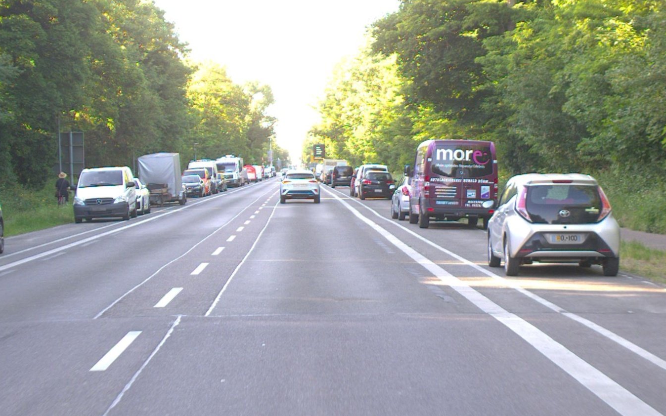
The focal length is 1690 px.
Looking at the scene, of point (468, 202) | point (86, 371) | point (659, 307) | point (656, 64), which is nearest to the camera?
point (86, 371)

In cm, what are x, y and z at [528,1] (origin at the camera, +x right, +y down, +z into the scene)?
(888, -931, 7674)

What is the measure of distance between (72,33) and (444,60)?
17035 millimetres

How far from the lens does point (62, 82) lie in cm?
7523

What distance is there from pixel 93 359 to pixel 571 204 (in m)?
11.7

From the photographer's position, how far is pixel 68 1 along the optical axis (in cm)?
7379

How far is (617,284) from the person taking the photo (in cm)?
2254

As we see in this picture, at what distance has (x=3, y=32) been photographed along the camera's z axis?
72182 millimetres

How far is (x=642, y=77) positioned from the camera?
4315 centimetres

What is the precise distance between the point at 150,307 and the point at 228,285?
11.8ft

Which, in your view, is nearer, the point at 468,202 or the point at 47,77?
the point at 468,202

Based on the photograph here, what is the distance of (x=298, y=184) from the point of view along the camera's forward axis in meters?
76.1

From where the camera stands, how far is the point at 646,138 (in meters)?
44.8

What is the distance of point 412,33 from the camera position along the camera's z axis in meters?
77.9

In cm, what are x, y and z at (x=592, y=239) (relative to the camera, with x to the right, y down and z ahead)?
(364, 44, 2385)

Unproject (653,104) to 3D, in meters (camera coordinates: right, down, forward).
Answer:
(8.11, -2.60, 42.87)

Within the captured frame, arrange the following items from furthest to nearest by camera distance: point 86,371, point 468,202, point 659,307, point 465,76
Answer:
point 465,76 → point 468,202 → point 659,307 → point 86,371

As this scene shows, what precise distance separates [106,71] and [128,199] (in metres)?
21.0

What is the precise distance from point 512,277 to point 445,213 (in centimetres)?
2126

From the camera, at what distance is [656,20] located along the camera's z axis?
39533 mm

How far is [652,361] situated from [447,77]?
65932mm

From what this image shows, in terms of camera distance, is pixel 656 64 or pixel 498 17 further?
pixel 498 17

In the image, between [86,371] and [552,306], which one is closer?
[86,371]
